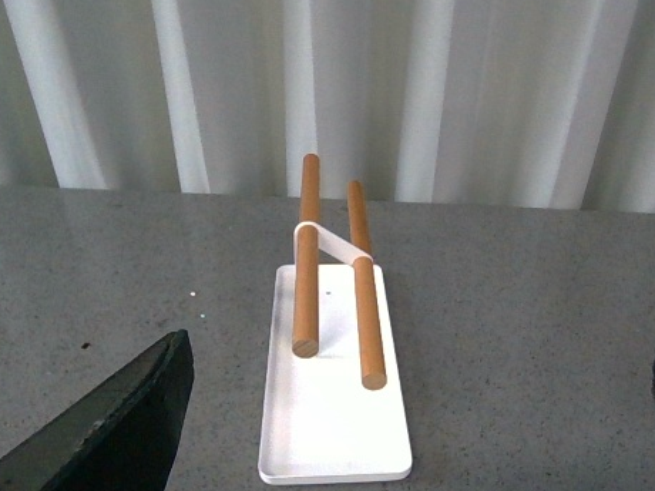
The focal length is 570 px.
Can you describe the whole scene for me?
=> A shallow tray sits on a speckled table, with two wooden rods held above it by a pale bracket. Pleated curtains hang behind the table. Part of a black gripper finger pokes in at the lower left.
Report the depth value at the white tray at <335, 443>.
=> 16.1 inches.
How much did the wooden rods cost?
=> The photo can't tell us that.
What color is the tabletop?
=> Dark gray
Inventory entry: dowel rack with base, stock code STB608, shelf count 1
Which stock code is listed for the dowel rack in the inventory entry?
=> STB608
